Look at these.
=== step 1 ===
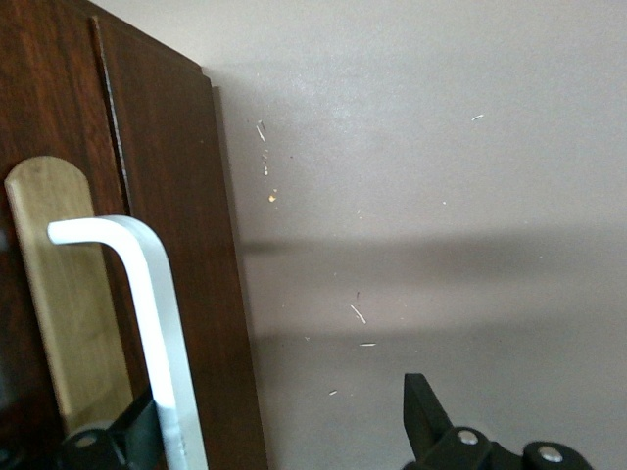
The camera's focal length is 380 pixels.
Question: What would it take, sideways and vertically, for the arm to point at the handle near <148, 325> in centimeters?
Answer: left 4.2 centimeters, up 4.0 centimeters

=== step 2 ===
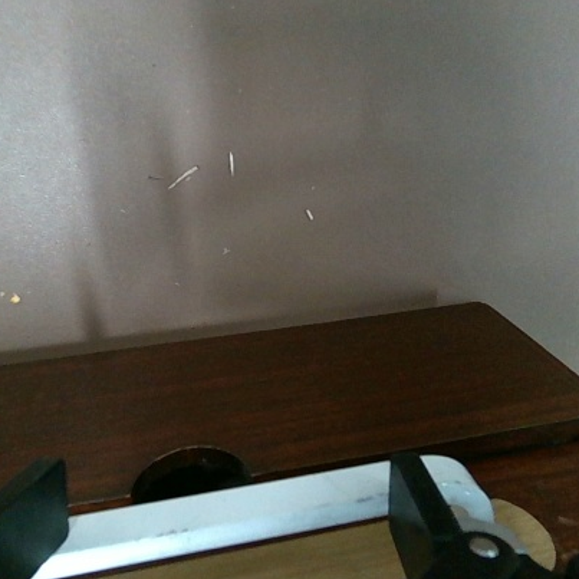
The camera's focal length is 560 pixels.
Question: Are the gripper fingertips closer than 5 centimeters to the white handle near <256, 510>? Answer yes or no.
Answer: yes

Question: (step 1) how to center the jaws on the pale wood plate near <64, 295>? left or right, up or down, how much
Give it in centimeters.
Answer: left 7.3 centimeters, up 4.7 centimeters

